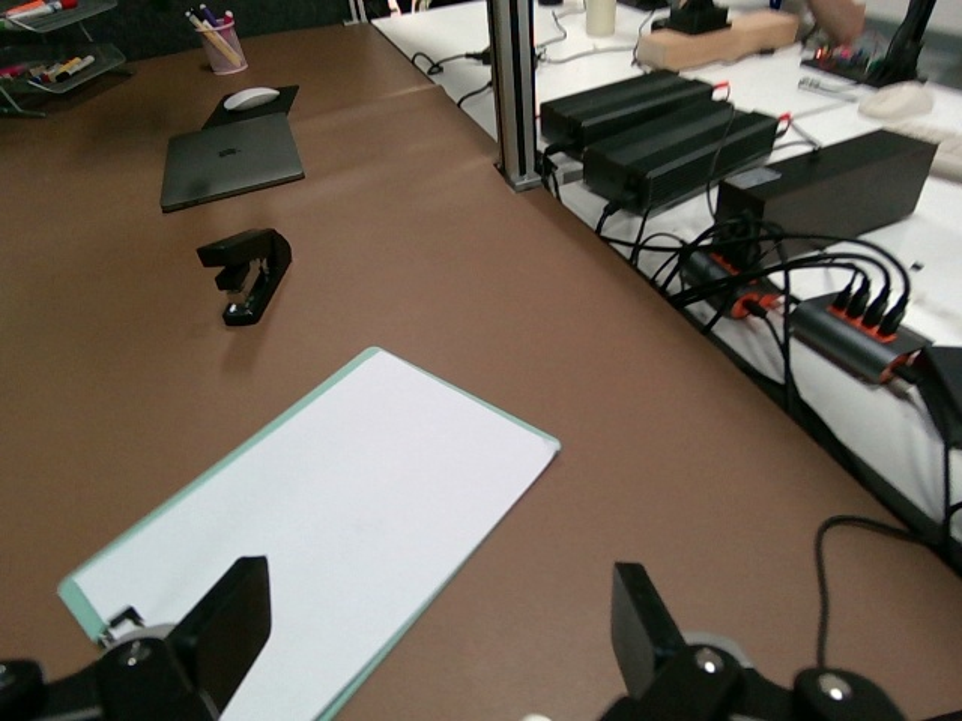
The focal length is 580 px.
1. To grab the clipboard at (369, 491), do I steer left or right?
Hmm, left.
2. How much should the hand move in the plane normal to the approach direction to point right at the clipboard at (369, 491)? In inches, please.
Shift 2.9 in left and 2.7 in down.
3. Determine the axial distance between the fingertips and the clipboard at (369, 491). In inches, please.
Looks like 10.6 in.
